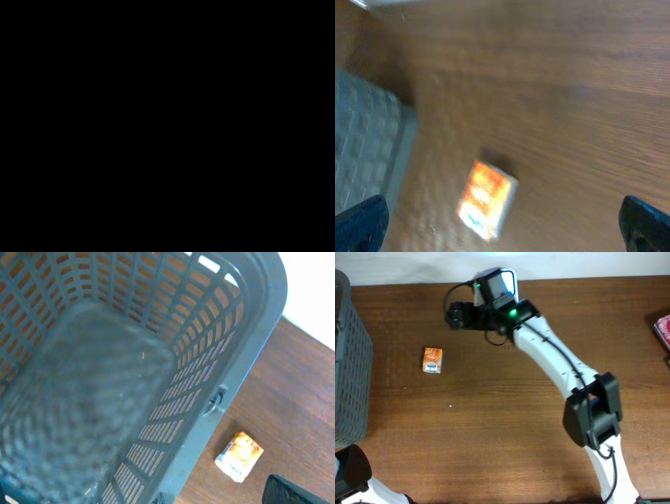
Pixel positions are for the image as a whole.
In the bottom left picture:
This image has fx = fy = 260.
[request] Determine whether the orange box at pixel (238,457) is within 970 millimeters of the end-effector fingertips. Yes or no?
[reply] yes
